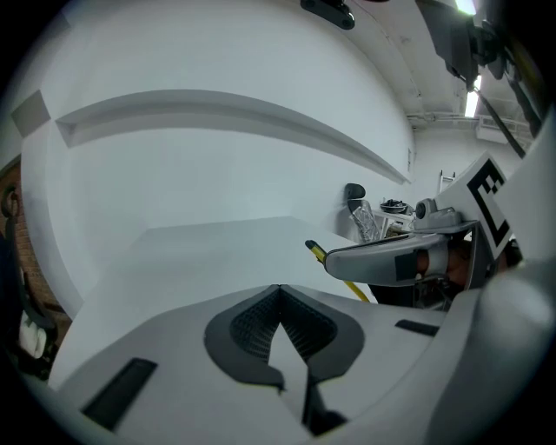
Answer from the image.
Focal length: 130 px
quick check: the spot at pixel x=276, y=132 or the spot at pixel x=365, y=206 closer to cam? Tell me briefly.
Answer:
Should be the spot at pixel x=276, y=132.
How far back from the lens is the spot at pixel x=321, y=237? Tell me briefly.
Answer:
0.633 m.
For this image, determine the depth of the spot at pixel x=243, y=209. Tell me briefly.
Answer:
0.847 m.
What's the z-distance of the spot at pixel x=239, y=278 from the camera? Tell me briefly.
Answer:
Around 0.339 m.
please estimate depth for the spot at pixel x=242, y=132
Answer in a sentence.
Answer:
The depth is 0.707 m.
How far into the scene is the spot at pixel x=163, y=223, counting from the camera? Tell me briefly.
Answer:
0.626 m from the camera.
